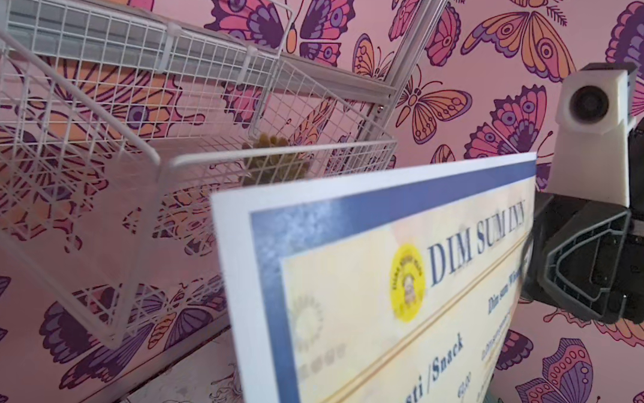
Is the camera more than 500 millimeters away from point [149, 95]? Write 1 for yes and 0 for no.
0
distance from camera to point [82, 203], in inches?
14.7 inches.
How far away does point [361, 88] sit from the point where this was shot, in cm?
66.1 centimeters.
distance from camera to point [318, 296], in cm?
6.4 centimeters.
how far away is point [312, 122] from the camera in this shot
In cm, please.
64.1 centimeters.
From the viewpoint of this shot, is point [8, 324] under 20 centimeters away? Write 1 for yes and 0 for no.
0
